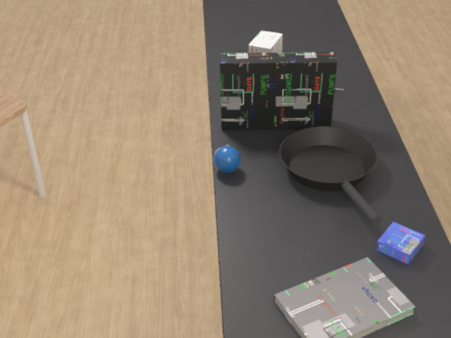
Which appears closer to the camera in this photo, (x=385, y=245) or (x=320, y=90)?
(x=385, y=245)

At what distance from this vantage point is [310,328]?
49.11 inches

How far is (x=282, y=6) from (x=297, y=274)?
1362 millimetres

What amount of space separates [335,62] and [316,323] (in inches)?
28.20

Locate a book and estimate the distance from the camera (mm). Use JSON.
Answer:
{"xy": [344, 303], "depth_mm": 1295}

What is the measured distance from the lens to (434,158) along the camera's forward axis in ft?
10.009

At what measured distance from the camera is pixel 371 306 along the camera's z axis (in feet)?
4.223

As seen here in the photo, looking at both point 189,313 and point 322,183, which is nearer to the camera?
point 322,183

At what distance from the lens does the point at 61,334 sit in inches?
89.74

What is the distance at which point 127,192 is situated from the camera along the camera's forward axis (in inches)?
113.83

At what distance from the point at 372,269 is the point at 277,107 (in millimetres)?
571

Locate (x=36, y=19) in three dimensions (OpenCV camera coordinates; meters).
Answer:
(-1.219, -0.969, 4.339)

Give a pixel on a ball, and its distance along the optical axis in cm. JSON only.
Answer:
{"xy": [227, 159], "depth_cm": 162.3}

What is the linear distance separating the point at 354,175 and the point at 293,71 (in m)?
0.308

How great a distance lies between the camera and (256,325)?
1.281 metres

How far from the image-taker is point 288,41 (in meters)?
2.241

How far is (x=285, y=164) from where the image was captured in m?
1.642

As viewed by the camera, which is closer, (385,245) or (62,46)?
(385,245)

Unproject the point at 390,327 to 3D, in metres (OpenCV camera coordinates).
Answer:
(0.313, 0.301, 1.271)
